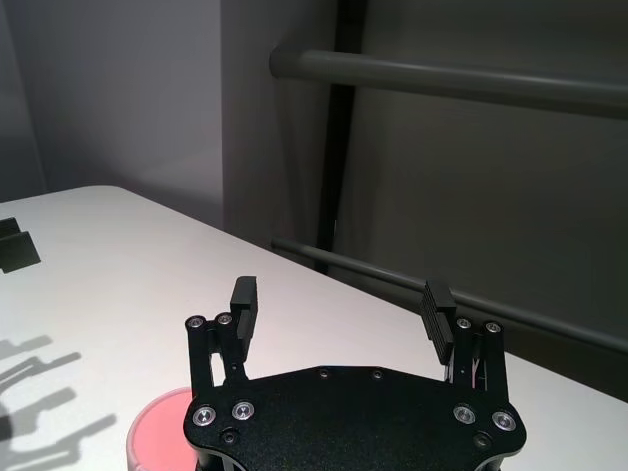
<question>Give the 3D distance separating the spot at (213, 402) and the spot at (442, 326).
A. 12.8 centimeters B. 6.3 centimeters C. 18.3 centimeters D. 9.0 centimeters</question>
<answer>D</answer>
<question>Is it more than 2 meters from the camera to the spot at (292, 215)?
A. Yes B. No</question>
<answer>B</answer>
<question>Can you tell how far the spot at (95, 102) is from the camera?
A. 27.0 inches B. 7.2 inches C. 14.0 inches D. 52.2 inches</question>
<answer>A</answer>
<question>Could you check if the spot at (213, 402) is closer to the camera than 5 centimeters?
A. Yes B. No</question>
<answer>B</answer>
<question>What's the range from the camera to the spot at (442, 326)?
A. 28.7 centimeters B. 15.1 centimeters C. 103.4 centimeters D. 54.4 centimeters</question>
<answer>B</answer>
